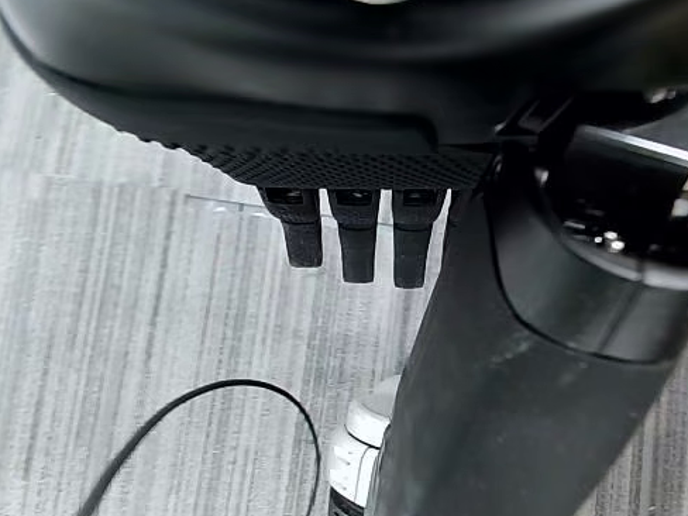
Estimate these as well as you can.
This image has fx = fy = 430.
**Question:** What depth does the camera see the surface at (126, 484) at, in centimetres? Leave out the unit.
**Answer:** 59.0

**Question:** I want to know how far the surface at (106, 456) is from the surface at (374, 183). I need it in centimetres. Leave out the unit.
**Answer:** 66.3

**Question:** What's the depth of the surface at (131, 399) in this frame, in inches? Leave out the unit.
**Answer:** 23.8

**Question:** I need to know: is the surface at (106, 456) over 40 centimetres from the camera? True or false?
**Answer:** True.

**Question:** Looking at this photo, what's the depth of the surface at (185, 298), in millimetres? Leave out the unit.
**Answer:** 617

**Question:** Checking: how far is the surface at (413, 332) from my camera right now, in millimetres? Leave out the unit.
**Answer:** 586

